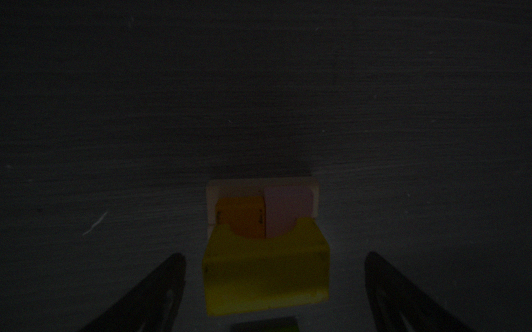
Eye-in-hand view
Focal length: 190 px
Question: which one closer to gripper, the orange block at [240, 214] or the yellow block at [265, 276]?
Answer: The yellow block.

